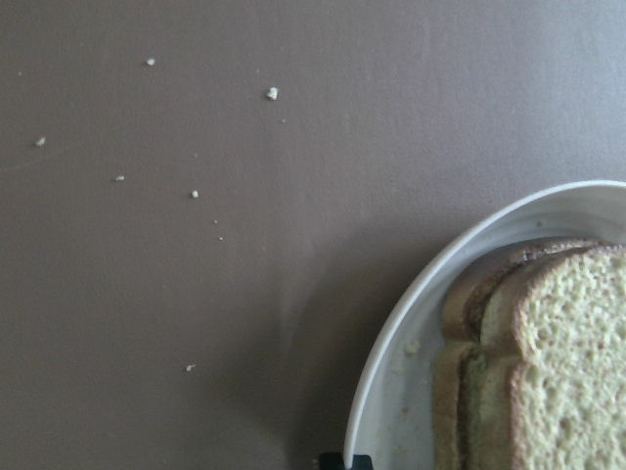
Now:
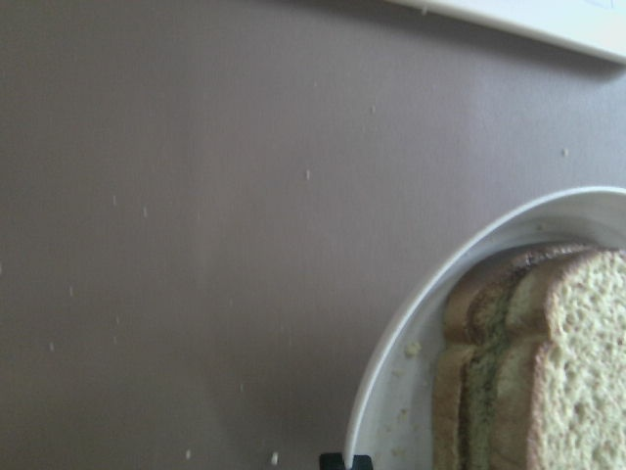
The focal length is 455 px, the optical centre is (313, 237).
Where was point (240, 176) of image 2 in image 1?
out of view
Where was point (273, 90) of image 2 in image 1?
out of view
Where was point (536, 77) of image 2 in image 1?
out of view
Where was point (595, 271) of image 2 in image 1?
moved
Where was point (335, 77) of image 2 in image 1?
out of view
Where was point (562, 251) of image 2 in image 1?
moved
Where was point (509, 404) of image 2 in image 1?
moved
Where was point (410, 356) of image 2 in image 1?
moved
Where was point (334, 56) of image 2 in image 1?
out of view
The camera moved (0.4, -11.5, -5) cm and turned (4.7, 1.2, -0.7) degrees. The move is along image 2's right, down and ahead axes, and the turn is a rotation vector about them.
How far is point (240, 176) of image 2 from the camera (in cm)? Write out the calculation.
Same point in image 1: out of view, so can't triangulate
Depth: about 20.7 cm
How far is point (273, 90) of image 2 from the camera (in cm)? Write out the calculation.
Same point in image 1: out of view, so can't triangulate
Depth: about 21.2 cm
